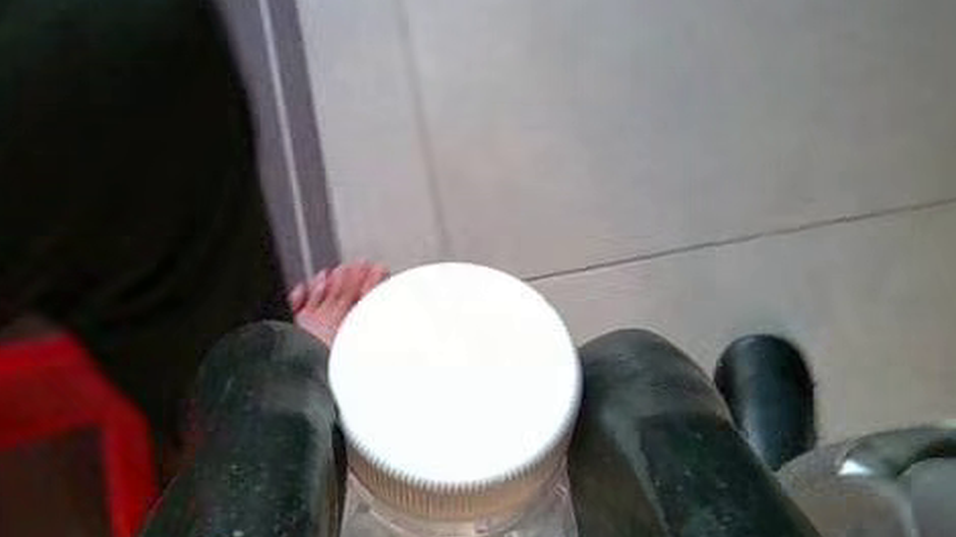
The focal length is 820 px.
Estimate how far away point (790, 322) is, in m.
0.605
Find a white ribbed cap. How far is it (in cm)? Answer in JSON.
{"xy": [456, 365], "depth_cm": 8.9}
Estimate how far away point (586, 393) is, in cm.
8.8
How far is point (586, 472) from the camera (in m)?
0.086
